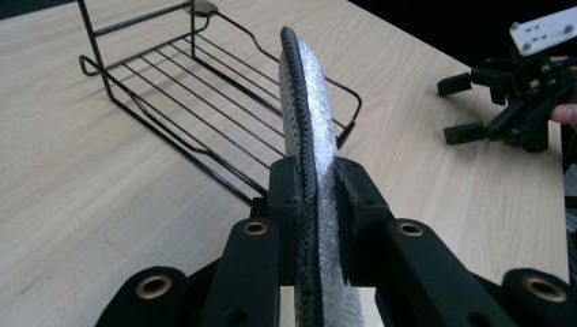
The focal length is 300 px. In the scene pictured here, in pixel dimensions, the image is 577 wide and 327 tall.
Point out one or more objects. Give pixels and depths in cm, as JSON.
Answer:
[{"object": "insole", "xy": [309, 136], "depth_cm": 11.1}]

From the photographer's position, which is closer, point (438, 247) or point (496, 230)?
point (438, 247)

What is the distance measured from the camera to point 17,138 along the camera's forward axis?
9.02 inches

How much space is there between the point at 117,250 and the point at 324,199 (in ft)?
0.563

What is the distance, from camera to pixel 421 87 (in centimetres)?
42.2

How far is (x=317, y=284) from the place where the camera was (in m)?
0.081

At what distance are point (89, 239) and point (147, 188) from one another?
5.1cm

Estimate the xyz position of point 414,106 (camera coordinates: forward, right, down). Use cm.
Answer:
(38.9, 16.6, -7.5)

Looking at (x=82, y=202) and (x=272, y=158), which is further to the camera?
(x=272, y=158)

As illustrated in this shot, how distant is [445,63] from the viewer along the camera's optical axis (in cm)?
48.5

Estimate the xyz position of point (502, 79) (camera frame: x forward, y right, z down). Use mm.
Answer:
(355, 259, -102)

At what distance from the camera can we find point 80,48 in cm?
30.5

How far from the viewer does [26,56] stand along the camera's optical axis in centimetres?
28.1

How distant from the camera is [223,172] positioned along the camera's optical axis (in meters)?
0.255

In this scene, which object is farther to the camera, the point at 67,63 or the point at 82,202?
the point at 67,63

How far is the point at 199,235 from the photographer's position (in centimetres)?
21.9

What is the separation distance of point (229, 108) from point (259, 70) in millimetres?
79

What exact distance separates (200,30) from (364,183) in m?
0.300
